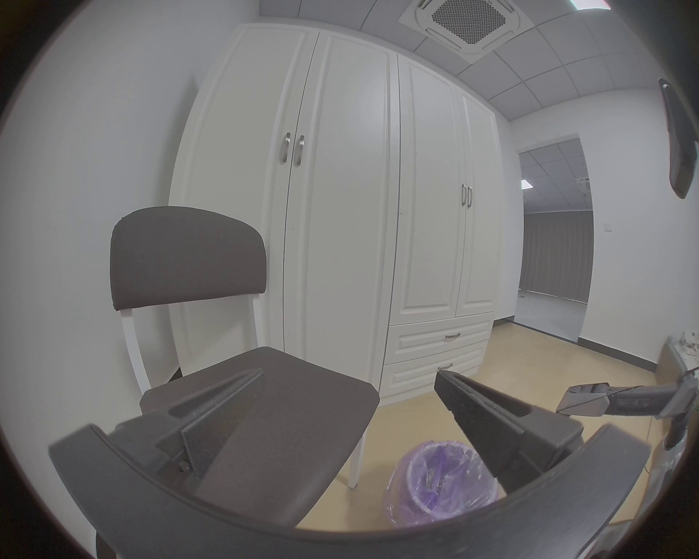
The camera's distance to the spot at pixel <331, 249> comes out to 61.9 centimetres.
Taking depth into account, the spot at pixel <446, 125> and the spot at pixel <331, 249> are 84.5 centimetres apart.
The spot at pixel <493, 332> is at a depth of 175.5 centimetres.
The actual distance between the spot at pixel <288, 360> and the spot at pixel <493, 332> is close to 224.5 centimetres.
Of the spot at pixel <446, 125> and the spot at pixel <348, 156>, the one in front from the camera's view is the spot at pixel <348, 156>.
